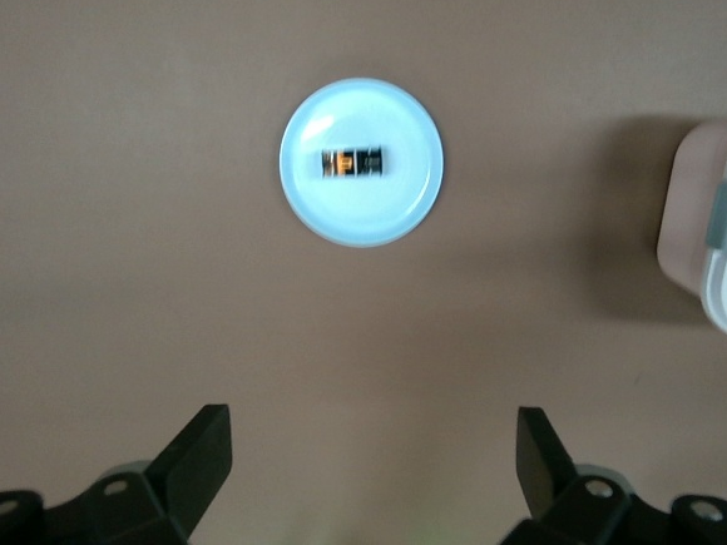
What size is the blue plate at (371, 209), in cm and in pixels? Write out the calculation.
Actual size ≈ 18.8 cm
Edge pixels: (361, 79), (361, 246)
Size in the image = 246 - 79 = 167 px
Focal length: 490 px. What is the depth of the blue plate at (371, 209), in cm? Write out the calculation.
Depth = focal length × actual size / size in the image = 490 × 18.8 / 167 = 55.2 cm
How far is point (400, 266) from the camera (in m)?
0.60
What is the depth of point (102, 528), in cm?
9.3
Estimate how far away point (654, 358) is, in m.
0.64
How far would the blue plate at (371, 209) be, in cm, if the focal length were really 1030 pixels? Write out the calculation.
Depth = focal length × actual size / size in the image = 1030 × 18.8 / 167 = 116.0 cm
